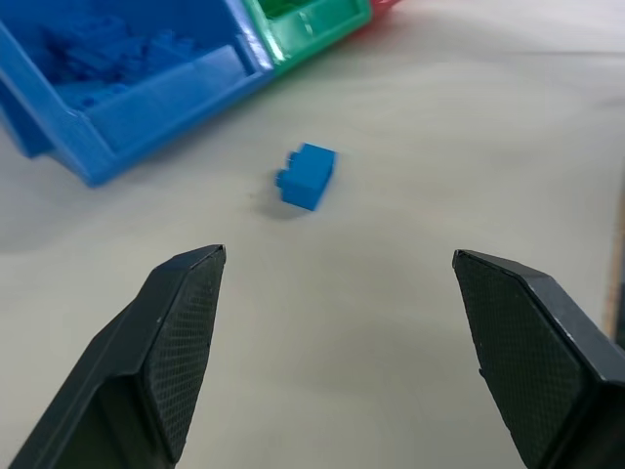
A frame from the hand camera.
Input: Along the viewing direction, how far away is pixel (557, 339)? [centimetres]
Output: Its depth is about 6.2 centimetres.
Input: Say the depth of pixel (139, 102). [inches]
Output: About 6.4 inches.
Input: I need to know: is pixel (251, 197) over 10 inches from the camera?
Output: no
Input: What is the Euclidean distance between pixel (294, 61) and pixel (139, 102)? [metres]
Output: My estimate is 0.106 metres.
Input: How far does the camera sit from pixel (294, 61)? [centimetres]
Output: 23.4 centimetres.
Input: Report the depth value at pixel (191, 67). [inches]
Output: Maybe 7.1 inches.
